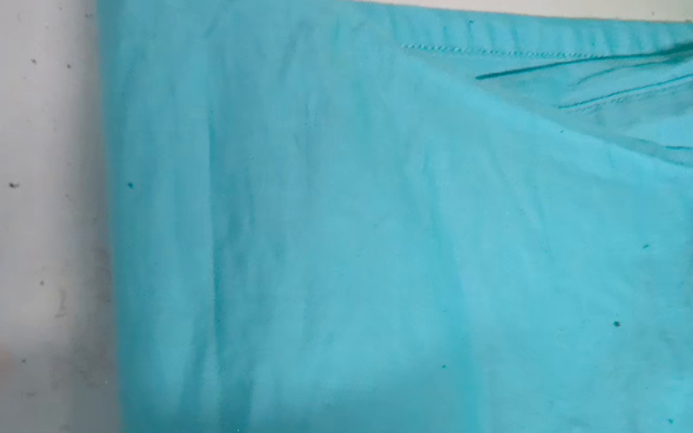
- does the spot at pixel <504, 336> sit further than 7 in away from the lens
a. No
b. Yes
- a
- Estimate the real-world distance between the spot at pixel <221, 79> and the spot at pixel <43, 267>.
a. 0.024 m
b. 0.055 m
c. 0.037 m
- b
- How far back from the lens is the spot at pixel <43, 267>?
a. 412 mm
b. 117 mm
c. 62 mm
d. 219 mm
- b
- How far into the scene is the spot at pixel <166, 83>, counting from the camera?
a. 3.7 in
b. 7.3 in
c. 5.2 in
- c
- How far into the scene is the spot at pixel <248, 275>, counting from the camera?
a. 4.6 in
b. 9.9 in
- a
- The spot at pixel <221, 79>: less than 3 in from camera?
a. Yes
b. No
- b
